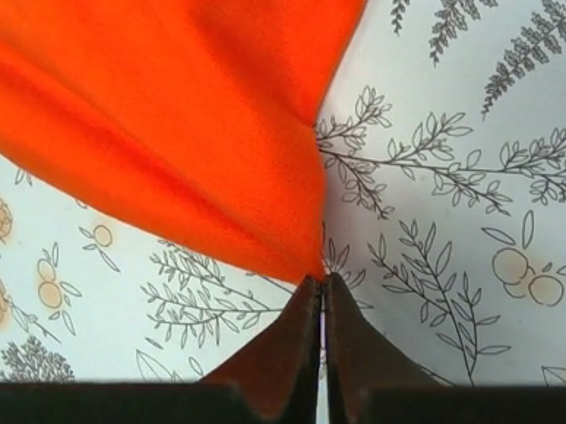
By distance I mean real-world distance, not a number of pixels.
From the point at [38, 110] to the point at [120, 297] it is 7.1 centimeters.
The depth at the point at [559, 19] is 12.5 centimeters.
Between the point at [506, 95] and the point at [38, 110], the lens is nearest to the point at [506, 95].
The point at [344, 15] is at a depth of 14.9 centimeters.
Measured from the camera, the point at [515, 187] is 13.8 centimeters away.
